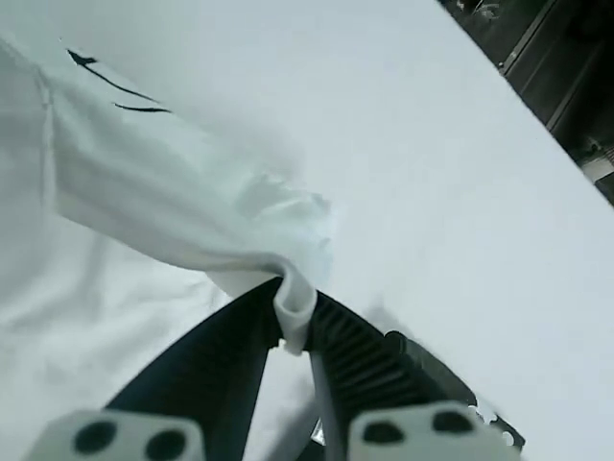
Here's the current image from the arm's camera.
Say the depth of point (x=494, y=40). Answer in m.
About 1.32 metres.
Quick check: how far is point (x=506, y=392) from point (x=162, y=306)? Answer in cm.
About 28 centimetres.
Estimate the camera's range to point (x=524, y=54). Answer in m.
About 1.36 metres.
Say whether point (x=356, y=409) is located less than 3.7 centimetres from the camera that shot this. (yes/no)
No.
